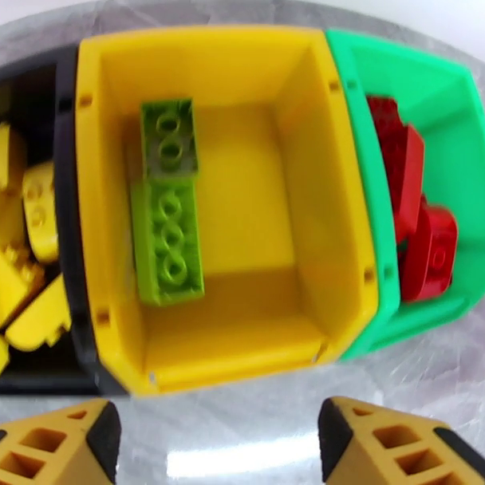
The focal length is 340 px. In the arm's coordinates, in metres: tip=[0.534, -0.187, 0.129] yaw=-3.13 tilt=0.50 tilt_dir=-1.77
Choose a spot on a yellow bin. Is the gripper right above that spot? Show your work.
Yellow bin: pixel (246, 334)
Going straight down, the gripper lands at: (205, 337)
Error right in the image ≈ 0.024 m
Error up in the image ≈ 0.001 m
Image right, in the arm's axes = (cos(yaw), sin(yaw)) = (cos(-3.13), sin(-3.13)) = (-1.000, -0.012)
Image up, in the arm's axes = (-sin(yaw), cos(yaw)) = (0.012, -1.000)
Move = error right * image right + error up * image up = 0.024 * (-1.000, -0.012) + 0.001 * (0.012, -1.000) = (-0.024, -0.001) m
Goal = tip + move = (0.534, -0.187) + (-0.024, -0.001) = (0.510, -0.188) m
Length of the move = sqrt((-0.024)^2 + (-0.001)^2) = 0.024 m
Lined up (within 0.02 m)? 0.024 >= 0.02, so no
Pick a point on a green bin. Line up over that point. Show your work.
Green bin: pixel (482, 200)
Going straight down, the gripper lands at: (205, 337)
Error right in the image ≈ 0.178 m
Error up in the image ≈ 0.082 m
Image right, in the arm's axes = (cos(yaw), sin(yaw)) = (cos(-3.13), sin(-3.13)) = (-1.000, -0.012)
Image up, in the arm's axes = (-sin(yaw), cos(yaw)) = (0.012, -1.000)
Move = error right * image right + error up * image up = 0.178 * (-1.000, -0.012) + 0.082 * (0.012, -1.000) = (-0.177, -0.084) m
Goal = tip + move = (0.534, -0.187) + (-0.177, -0.084) = (0.357, -0.271) m
Length of the move = sqrt((-0.177)^2 + (-0.084)^2) = 0.196 m
Lined up to begin with (within 0.02 m)? 0.196 >= 0.02, so no
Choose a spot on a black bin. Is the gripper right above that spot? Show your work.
Black bin: pixel (77, 318)
Going straight down, the gripper lands at: (205, 337)
Error right in the image ≈ -0.055 m
Error up in the image ≈ 0.022 m
Image right, in the arm's axes = (cos(yaw), sin(yaw)) = (cos(-3.13), sin(-3.13)) = (-1.000, -0.012)
Image up, in the arm's axes = (-sin(yaw), cos(yaw)) = (0.012, -1.000)
Move = error right * image right + error up * image up = -0.055 * (-1.000, -0.012) + 0.022 * (0.012, -1.000) = (0.055, -0.021) m
Goal = tip + move = (0.534, -0.187) + (0.055, -0.021) = (0.589, -0.208) m
Length of the move = sqrt(0.055^2 + (-0.021)^2) = 0.059 m
Lined up (within 0.02 m)? 0.059 >= 0.02, so no
